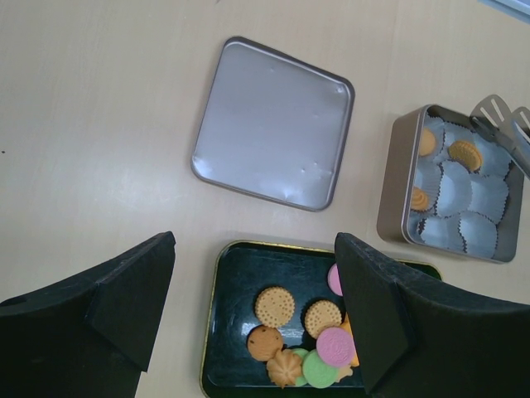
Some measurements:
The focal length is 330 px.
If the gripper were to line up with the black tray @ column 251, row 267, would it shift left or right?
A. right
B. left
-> B. left
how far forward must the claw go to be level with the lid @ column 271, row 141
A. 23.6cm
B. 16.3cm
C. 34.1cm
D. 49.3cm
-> A. 23.6cm
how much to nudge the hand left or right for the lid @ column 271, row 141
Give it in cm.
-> right: 1.2cm
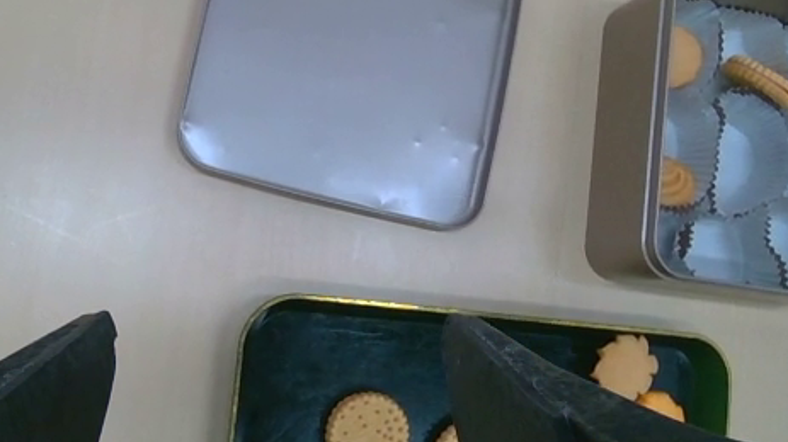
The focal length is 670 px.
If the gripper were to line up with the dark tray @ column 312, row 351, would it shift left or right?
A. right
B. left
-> A. right
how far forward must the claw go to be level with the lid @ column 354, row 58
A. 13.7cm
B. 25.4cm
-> B. 25.4cm
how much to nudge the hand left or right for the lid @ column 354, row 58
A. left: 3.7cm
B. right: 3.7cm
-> B. right: 3.7cm
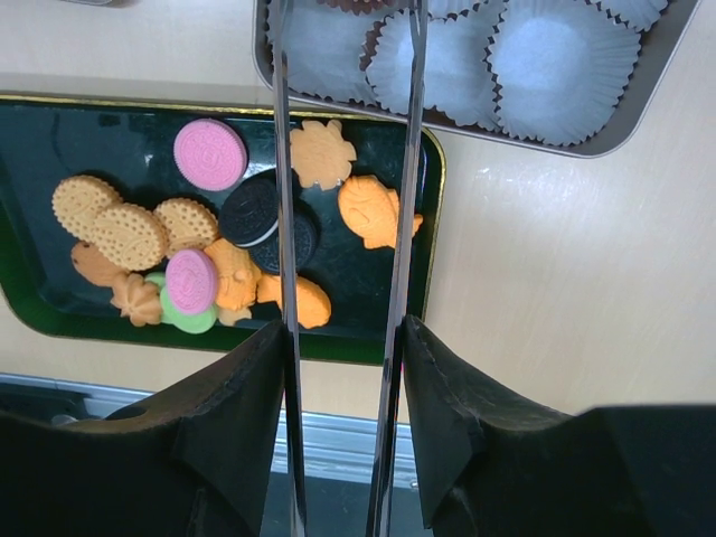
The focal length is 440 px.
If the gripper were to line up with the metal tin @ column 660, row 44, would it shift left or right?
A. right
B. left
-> A. right
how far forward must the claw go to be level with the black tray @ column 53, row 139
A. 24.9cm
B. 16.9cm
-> B. 16.9cm
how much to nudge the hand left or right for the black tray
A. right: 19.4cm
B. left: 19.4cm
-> B. left: 19.4cm
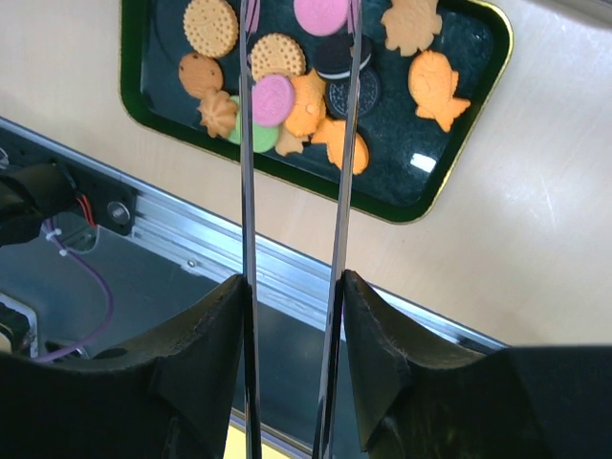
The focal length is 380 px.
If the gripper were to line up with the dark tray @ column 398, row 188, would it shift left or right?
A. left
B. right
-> B. right
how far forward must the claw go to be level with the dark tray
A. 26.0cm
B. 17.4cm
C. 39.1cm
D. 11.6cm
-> B. 17.4cm
